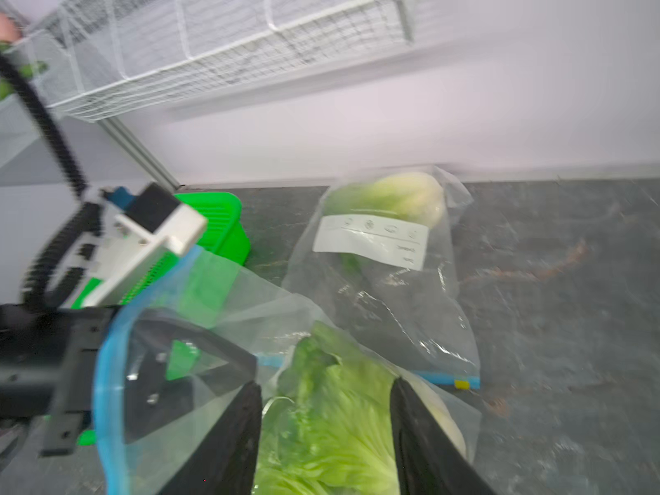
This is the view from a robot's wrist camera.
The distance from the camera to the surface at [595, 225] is 36.3 cm.
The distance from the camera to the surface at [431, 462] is 6.8 cm.
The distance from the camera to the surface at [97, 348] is 16.1 cm.
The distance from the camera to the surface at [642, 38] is 28.8 cm.
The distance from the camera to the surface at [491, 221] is 41.1 cm.
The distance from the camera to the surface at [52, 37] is 47.3 cm.
